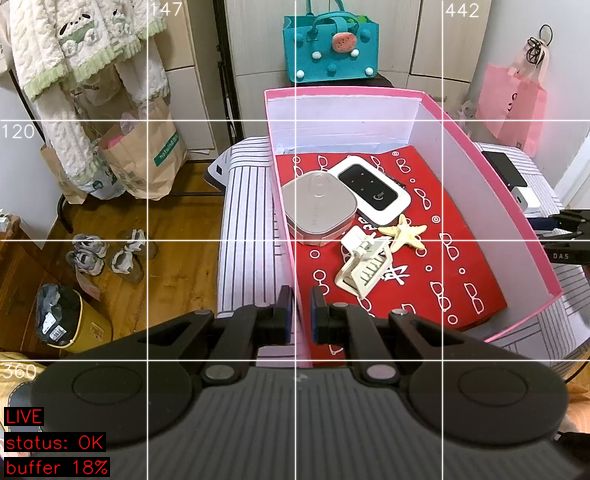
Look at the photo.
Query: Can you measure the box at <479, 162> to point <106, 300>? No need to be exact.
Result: About 1.23m
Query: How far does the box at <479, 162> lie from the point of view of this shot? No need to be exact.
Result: About 0.23m
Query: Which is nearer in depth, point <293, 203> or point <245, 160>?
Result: Point <293, 203>
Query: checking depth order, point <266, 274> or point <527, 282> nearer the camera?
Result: Point <527, 282>
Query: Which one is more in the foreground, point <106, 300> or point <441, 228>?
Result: Point <441, 228>
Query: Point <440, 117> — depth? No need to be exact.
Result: About 0.28m
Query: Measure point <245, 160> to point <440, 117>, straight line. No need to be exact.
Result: About 0.26m
